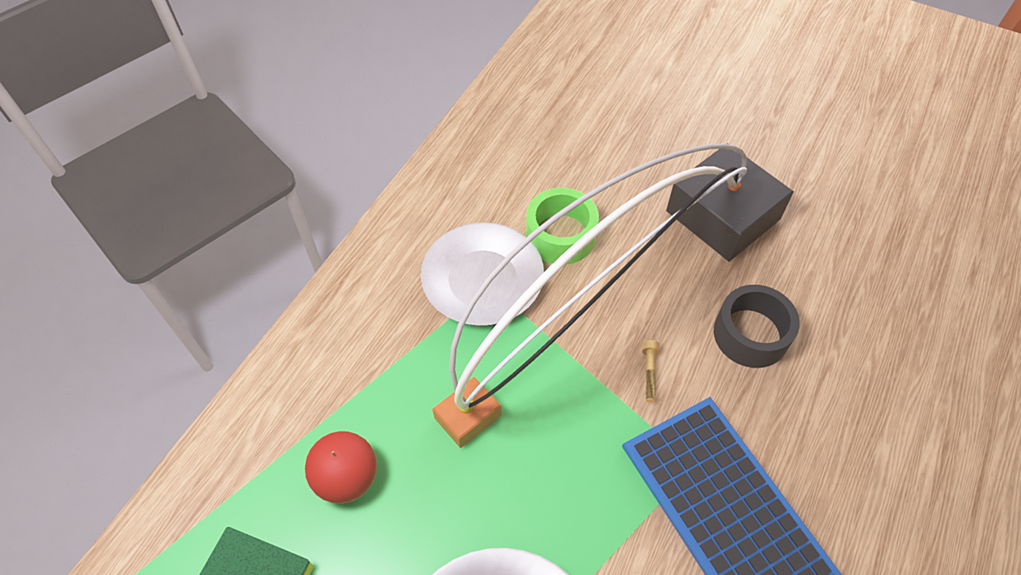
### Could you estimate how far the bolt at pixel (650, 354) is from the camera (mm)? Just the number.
983

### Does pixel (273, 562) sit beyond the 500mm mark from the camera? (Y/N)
Y

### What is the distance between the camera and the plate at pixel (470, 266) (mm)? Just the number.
1071

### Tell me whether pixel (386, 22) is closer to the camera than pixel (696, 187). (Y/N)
N

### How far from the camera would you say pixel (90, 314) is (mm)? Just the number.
2123

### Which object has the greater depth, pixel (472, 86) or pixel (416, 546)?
pixel (472, 86)

